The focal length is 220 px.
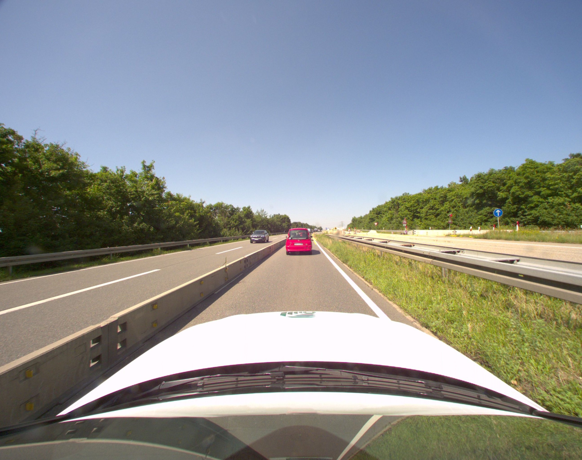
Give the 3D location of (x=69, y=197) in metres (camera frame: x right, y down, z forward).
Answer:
(-14.40, -1.99, 13.89)

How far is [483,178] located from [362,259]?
37.7 m

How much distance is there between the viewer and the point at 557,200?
83.2 ft

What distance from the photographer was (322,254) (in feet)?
43.2

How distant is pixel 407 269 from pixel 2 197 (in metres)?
16.8

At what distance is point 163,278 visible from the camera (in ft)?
23.6

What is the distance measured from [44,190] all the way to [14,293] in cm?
877

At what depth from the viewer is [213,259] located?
11.7 meters

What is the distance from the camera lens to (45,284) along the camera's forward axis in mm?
6631

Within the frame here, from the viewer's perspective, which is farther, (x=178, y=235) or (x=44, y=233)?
(x=178, y=235)

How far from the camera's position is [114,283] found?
6.58 m

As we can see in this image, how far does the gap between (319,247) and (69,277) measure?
14.4 metres

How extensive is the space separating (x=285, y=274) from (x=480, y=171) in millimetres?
40635

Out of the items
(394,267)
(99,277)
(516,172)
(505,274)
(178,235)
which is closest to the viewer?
(505,274)

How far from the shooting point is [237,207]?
57173 mm

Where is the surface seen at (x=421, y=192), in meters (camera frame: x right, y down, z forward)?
(33.23, -9.36, 57.45)

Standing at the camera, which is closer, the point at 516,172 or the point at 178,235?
the point at 178,235

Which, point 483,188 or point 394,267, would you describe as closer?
point 394,267

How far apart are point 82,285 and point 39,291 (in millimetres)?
824

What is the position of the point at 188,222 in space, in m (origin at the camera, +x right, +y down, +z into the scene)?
(-11.86, -0.65, 24.22)

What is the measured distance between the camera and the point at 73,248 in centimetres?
1108

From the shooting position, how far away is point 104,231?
14.0m

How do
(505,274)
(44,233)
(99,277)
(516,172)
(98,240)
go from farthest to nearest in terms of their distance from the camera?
(516,172) > (98,240) > (44,233) > (99,277) > (505,274)
